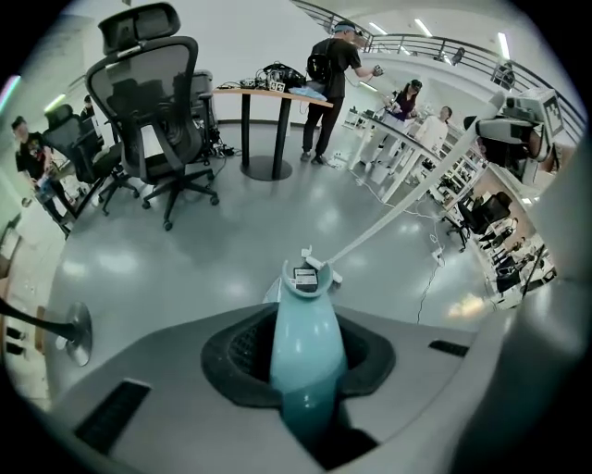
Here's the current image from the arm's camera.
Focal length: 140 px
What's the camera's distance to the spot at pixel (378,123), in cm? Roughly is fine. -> The camera sees the spot at pixel (378,123) at a depth of 125 centimetres.
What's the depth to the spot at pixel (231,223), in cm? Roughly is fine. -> From the lens, the spot at pixel (231,223) is about 96 centimetres away.
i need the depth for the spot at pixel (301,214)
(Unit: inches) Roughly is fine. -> Seen from the camera, the spot at pixel (301,214) lies at a depth of 46 inches.
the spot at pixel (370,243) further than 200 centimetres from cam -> no
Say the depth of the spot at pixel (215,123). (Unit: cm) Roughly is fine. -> The distance between the lens and the spot at pixel (215,123) is 207 centimetres.
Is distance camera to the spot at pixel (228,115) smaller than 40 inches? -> no
